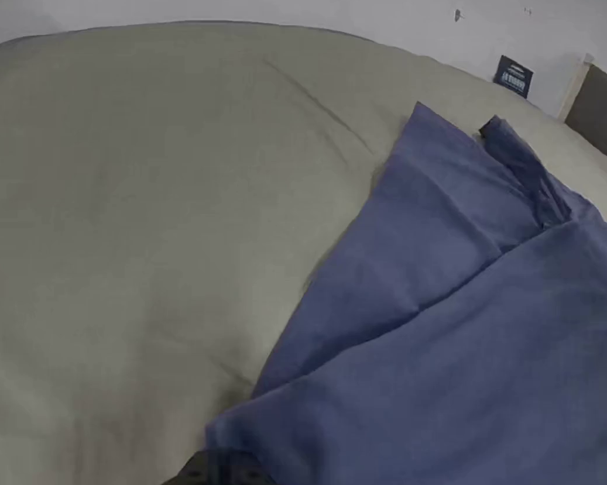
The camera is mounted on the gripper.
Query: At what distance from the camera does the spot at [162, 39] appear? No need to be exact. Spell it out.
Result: fifty-three centimetres
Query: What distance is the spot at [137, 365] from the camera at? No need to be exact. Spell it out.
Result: thirteen centimetres
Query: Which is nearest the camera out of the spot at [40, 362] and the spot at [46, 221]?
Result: the spot at [40, 362]
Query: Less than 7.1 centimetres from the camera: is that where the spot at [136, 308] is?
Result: no
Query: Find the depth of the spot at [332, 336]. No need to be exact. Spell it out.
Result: seventeen centimetres
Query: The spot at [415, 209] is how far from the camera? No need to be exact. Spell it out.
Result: twenty-five centimetres
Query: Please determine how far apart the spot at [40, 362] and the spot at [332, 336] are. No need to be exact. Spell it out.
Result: fifteen centimetres
